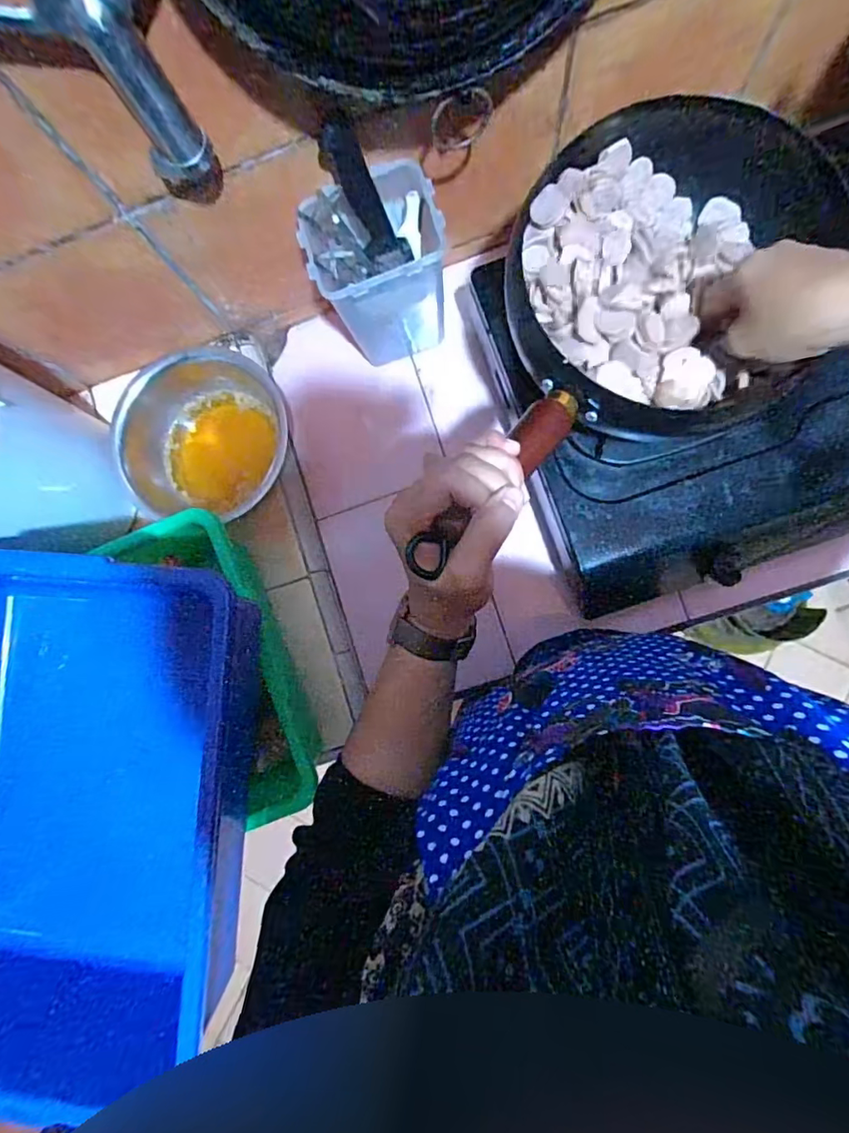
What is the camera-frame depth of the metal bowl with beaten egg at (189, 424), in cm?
59.5
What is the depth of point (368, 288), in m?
0.503
